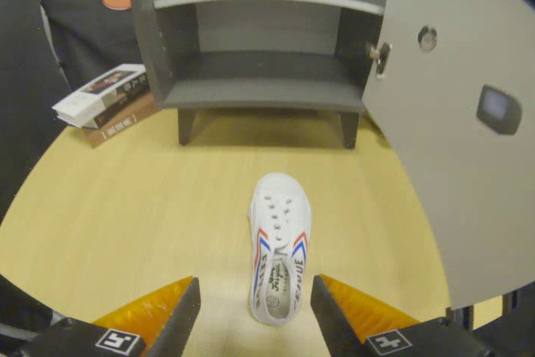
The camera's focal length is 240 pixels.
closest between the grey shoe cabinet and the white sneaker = white sneaker
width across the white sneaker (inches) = 3
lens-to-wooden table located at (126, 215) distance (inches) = 14
